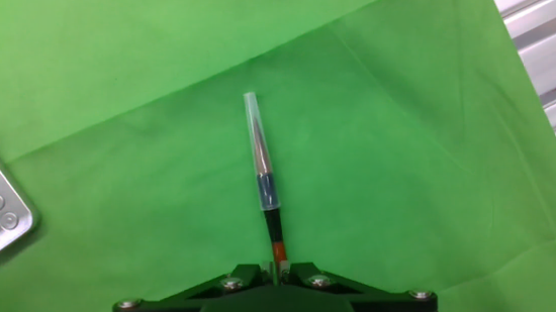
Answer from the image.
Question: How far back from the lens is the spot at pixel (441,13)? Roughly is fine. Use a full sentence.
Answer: Along the camera's viewing axis, the spot at pixel (441,13) is 278 millimetres out.

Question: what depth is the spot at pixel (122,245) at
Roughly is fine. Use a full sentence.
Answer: The camera depth at the spot at pixel (122,245) is 268 millimetres.

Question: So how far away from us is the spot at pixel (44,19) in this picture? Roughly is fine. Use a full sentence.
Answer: Along the camera's viewing axis, the spot at pixel (44,19) is 265 millimetres out.

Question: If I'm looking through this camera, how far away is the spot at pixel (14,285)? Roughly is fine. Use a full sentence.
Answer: The estimated depth of the spot at pixel (14,285) from the camera is 264 millimetres.

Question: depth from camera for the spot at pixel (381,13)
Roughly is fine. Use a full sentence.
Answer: From the viewpoint of this photo, the spot at pixel (381,13) is 276 millimetres away.

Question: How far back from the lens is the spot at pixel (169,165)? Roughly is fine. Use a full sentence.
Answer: The spot at pixel (169,165) has a depth from the camera of 270 millimetres.

